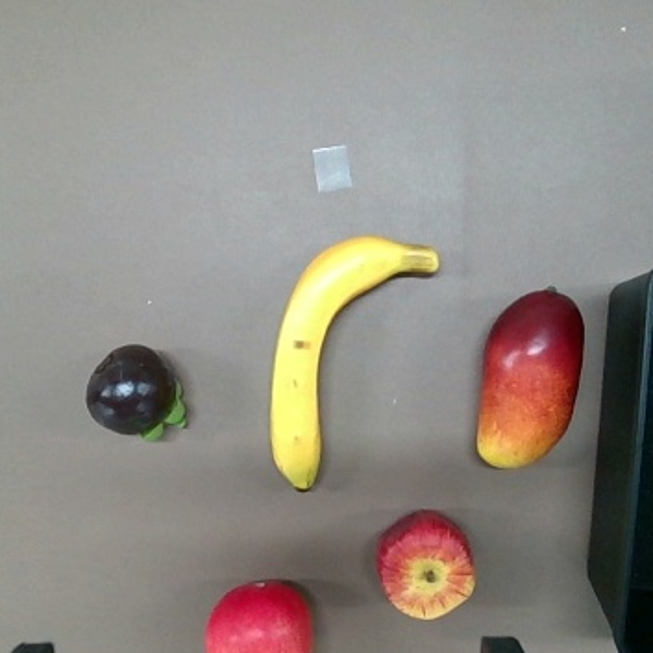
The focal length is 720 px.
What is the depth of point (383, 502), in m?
0.525
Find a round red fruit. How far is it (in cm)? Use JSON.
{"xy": [261, 639], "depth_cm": 47.8}
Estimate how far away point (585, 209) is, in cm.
49.0
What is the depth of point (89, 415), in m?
0.536
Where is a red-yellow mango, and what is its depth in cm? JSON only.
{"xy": [529, 378], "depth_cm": 45.1}
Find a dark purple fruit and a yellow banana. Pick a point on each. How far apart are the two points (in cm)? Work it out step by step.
Dark purple fruit: at (130, 389), depth ≈ 47.5 cm
Yellow banana: at (313, 361), depth ≈ 48.3 cm
Difference in the image plane ≈ 12.3 cm
Depth difference = 48.3 - 47.5 = 0.8 cm
Total distance = √(difference in the image plane² + depth difference²) = √(12.3² + 0.8²) = 12.3 cm
